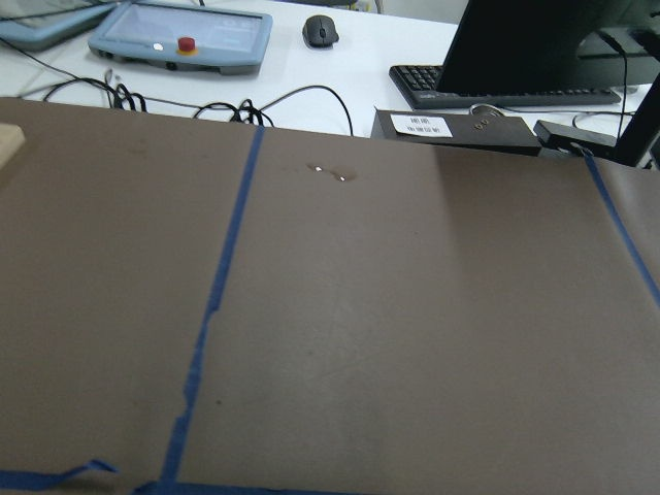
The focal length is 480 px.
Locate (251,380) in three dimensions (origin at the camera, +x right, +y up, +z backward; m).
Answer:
(-0.057, -0.095, -0.339)

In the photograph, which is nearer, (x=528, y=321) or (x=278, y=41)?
(x=528, y=321)

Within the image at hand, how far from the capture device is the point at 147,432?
30.6 cm

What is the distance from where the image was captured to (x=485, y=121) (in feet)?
2.30

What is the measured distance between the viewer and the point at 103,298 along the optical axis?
0.37 m

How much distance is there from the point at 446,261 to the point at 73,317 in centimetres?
31.4

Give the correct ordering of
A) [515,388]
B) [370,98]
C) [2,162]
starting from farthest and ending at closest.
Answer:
[370,98]
[2,162]
[515,388]

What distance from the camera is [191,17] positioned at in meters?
0.92

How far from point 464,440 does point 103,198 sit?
373mm

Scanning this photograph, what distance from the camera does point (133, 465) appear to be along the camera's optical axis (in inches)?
11.47

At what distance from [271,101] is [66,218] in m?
0.44

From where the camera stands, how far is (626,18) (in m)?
0.57

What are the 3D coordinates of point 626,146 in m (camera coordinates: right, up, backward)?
(0.396, 0.133, -0.638)

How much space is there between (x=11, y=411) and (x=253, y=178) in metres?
0.29

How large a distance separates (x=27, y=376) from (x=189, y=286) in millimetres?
126

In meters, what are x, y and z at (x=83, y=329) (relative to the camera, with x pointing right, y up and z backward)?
(-0.183, -0.062, -0.351)

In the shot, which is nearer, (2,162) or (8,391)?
(8,391)

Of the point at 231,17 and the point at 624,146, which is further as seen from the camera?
the point at 231,17

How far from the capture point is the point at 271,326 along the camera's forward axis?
37.2 centimetres

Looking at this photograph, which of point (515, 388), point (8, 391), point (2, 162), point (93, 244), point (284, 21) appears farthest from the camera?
point (284, 21)

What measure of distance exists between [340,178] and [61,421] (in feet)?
1.09

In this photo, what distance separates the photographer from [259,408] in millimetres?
326

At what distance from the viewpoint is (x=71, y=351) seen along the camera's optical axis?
338mm
